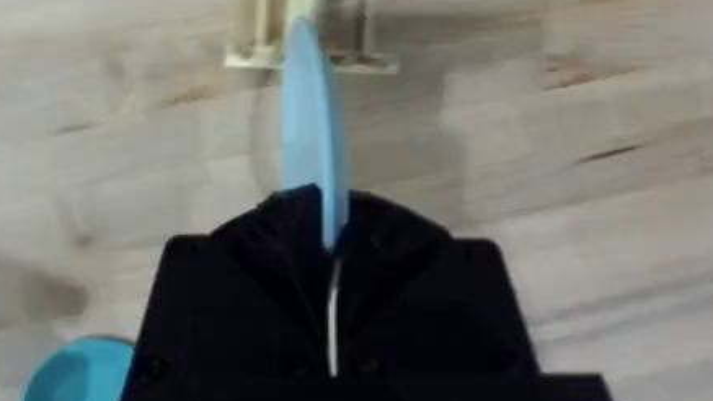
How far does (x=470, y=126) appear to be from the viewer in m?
0.457

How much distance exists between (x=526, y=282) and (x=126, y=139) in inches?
12.78

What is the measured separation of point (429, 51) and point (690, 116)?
0.209 meters

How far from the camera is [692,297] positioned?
0.490 meters

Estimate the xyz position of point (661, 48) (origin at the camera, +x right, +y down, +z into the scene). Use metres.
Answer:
(0.232, -0.117, 0.461)

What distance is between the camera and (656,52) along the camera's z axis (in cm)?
46.1

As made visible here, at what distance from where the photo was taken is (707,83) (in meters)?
0.468

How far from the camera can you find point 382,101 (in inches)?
17.66

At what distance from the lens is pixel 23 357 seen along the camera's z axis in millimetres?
451

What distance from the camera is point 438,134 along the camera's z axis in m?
0.455

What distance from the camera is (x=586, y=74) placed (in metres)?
0.459

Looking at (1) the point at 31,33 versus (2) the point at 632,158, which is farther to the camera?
(2) the point at 632,158

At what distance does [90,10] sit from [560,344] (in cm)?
44.0

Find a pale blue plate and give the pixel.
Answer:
(312, 121)

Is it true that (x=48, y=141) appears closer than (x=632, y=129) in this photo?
Yes

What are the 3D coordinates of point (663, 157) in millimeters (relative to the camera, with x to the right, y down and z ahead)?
(236, -34, 473)

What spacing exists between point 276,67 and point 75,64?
0.490ft
